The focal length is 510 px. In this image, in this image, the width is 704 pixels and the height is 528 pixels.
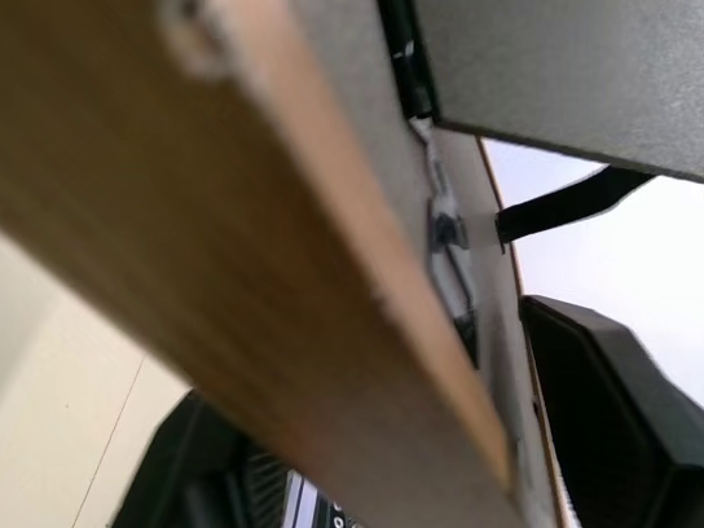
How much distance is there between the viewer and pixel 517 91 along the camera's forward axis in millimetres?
62

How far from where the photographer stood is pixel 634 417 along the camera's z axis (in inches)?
2.47

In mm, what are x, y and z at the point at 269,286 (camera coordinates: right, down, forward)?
(-8, 2, 50)

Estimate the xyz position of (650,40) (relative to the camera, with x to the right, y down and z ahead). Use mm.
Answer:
(44, -33, 74)

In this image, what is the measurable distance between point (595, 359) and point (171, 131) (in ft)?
0.20

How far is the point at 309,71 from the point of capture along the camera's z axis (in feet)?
0.17

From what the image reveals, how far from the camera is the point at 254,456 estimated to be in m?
0.07

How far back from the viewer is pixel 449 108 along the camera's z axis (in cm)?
6.0

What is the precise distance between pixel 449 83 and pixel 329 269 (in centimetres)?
3.0

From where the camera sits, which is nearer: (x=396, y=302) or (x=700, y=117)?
(x=396, y=302)

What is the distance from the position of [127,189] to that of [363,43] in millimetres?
34

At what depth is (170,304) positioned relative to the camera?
5.4 centimetres

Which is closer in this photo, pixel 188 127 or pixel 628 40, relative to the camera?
pixel 188 127

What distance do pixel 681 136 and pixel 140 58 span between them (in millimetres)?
67

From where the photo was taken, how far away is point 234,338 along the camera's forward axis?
0.176 ft

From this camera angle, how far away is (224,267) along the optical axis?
50 millimetres

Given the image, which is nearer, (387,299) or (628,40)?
(387,299)

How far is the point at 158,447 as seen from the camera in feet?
0.23

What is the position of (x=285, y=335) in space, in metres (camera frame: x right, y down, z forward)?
(-0.007, 0.007, 0.051)
